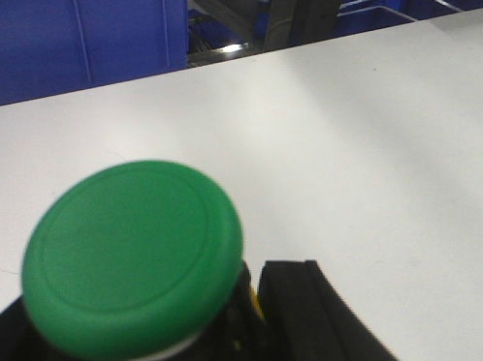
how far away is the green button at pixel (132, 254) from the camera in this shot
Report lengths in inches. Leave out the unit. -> 3.0
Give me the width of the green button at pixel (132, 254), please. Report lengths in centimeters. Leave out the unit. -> 3.7
